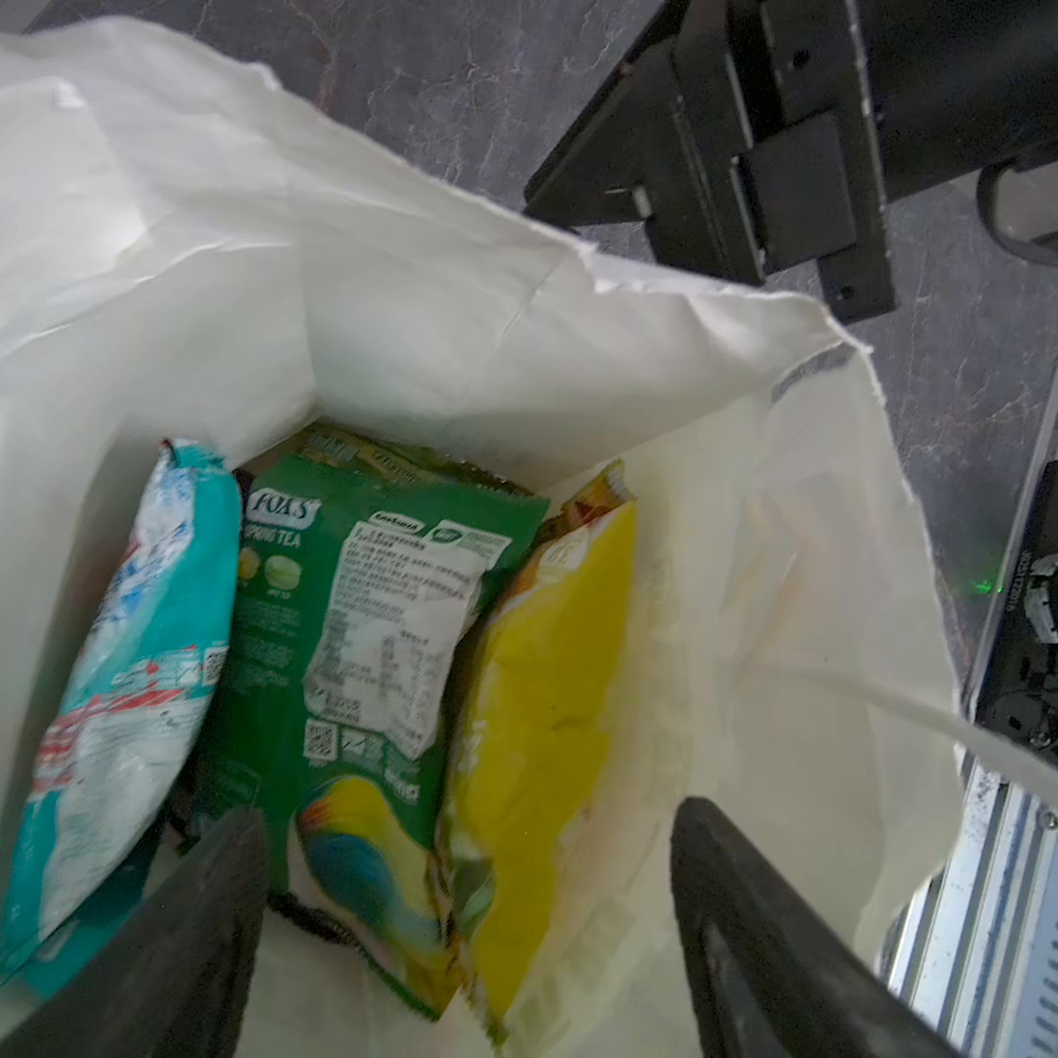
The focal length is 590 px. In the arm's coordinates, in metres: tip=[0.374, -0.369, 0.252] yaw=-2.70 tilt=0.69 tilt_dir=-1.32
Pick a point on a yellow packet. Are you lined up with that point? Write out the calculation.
Yellow packet: at (526, 758)
Where the gripper would land if it went straight down: (417, 743)
Offset right in the picture ≈ 0.030 m
Offset up in the picture ≈ -0.001 m
Picture right, in the arm's axes = (cos(yaw), sin(yaw)) = (cos(-2.70), sin(-2.70)) = (-0.904, -0.427)
Picture up, in the arm's axes = (-sin(yaw), cos(yaw)) = (0.427, -0.904)
Move = offset right × picture right + offset up × picture up = 0.030 × (-0.904, -0.427) + (-0.001) × (0.427, -0.904) = (-0.028, -0.012) m
Goal = tip + move = (0.374, -0.369) + (-0.028, -0.012) = (0.346, -0.381) m
Length of the move = √((-0.028)² + (-0.012)²) = 0.030 m
Lined up (within 0.02 m)? 0.030 ≥ 0.02, so no
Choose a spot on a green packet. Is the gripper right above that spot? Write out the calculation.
Green packet: at (385, 538)
Where the gripper would land if it went straight down: (417, 743)
Offset right in the picture ≈ -0.010 m
Offset up in the picture ≈ 0.062 m
Picture right, in the arm's axes = (cos(yaw), sin(yaw)) = (cos(-2.70), sin(-2.70)) = (-0.904, -0.427)
Picture up, in the arm's axes = (-sin(yaw), cos(yaw)) = (0.427, -0.904)
Move = offset right × picture right + offset up × picture up = -0.010 × (-0.904, -0.427) + 0.062 × (0.427, -0.904) = (0.036, -0.052) m
Goal = tip + move = (0.374, -0.369) + (0.036, -0.052) = (0.410, -0.421) m
Length of the move = √(0.036² + (-0.052)²) = 0.063 m
Lined up (within 0.02 m)? 0.063 ≥ 0.02, so no
